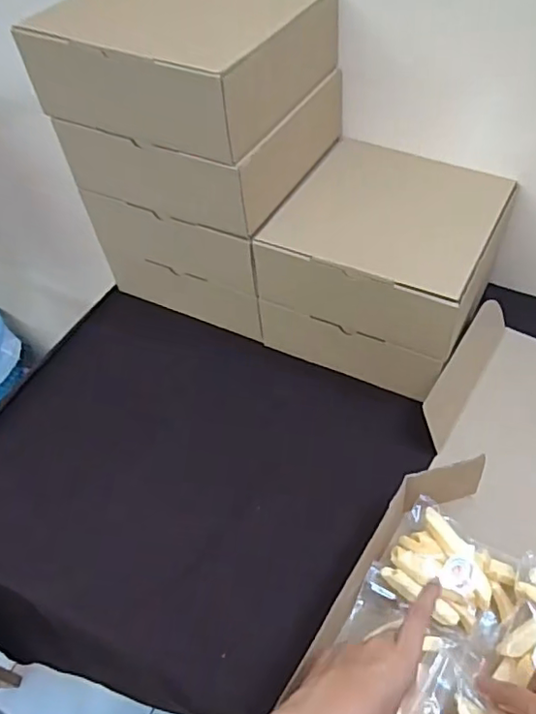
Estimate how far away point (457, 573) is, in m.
0.471
